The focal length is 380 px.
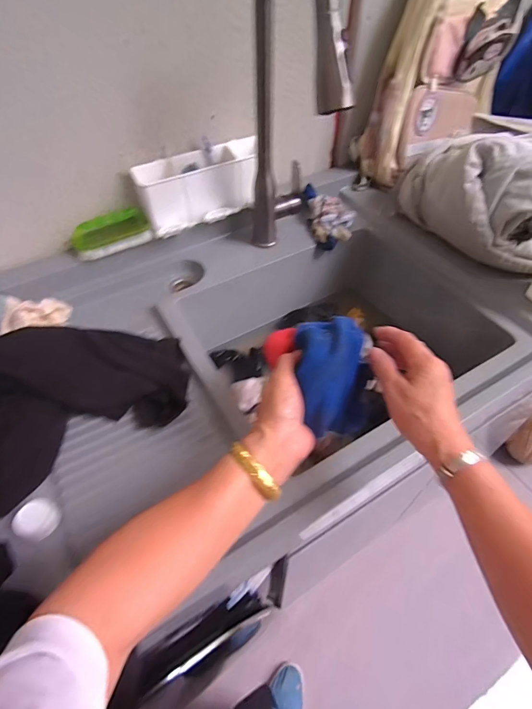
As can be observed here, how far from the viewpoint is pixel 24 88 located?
1.895 ft

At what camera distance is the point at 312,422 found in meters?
0.385

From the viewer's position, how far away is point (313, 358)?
0.387 metres

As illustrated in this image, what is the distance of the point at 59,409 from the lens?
0.510 m

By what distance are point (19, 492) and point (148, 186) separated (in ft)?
1.658

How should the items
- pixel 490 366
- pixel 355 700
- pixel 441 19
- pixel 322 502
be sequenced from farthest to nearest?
pixel 355 700
pixel 441 19
pixel 490 366
pixel 322 502

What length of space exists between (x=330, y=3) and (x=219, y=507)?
1.652 feet

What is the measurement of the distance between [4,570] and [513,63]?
54.11 inches

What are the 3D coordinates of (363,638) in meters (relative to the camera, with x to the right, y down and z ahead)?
(0.286, 0.836, 1.118)

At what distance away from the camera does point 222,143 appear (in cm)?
71.2

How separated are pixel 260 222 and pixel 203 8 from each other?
334mm

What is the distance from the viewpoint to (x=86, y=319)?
699mm

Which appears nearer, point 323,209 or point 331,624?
point 323,209

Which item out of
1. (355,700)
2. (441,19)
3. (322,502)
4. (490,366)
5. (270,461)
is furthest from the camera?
(355,700)

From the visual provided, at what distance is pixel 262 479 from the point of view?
34.0cm

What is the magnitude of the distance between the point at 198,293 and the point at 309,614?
3.357 ft

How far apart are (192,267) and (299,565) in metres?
0.954

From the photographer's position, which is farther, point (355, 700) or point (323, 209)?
point (355, 700)

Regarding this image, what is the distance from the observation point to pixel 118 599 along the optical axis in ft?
0.916

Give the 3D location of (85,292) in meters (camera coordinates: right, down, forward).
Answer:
(-0.331, -0.113, 0.696)

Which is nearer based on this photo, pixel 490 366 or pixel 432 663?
pixel 490 366

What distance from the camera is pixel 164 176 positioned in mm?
686

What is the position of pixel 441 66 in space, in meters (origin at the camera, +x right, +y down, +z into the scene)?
(0.355, -0.586, 0.773)
